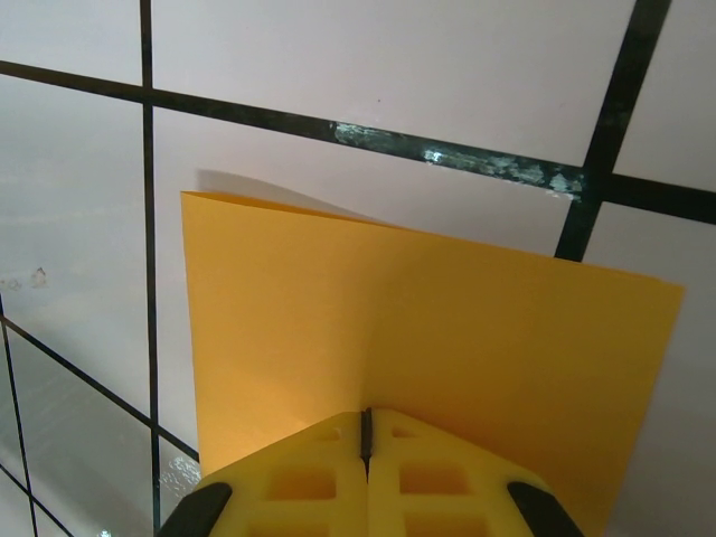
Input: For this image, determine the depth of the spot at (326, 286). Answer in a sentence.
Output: The depth is 8.9 centimeters.
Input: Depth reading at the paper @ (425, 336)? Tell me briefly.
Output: Roughly 8.1 centimeters.
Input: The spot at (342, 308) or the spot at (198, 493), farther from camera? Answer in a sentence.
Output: The spot at (342, 308) is the farther one.
